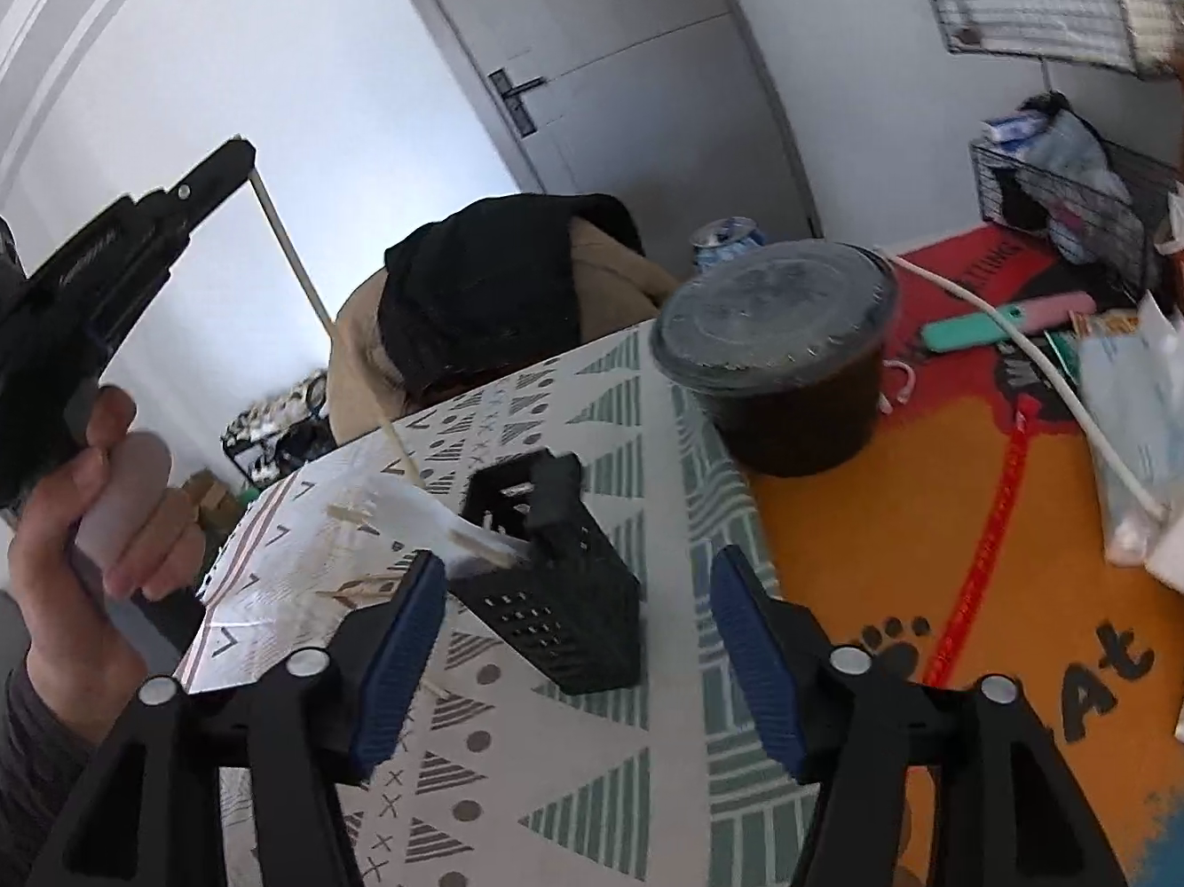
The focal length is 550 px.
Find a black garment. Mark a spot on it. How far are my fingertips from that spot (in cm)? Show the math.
Where the fingertips would meet: at (579, 566), depth ~ 12.9 cm
Black garment: at (478, 301), depth ~ 66.1 cm
Ahead = object depth - fingertip depth = 66.1 - 12.9 = 53.2 cm
Right of the fingertips ~ -12.0 cm
Down from the fingertips ~ -17.8 cm
Straight-line distance = sqrt(ahead**2 + right**2 + down**2) = sqrt(53.2**2 + (-12.0)**2 + (-17.8)**2) = 57.4 cm
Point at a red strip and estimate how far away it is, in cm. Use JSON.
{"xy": [986, 553], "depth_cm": 23.2}
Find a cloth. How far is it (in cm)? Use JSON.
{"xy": [621, 288], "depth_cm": 62.9}
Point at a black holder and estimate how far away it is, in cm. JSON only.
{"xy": [567, 609], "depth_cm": 23.2}
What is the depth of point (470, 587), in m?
0.22
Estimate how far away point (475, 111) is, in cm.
148.6
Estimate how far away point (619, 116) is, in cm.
149.8
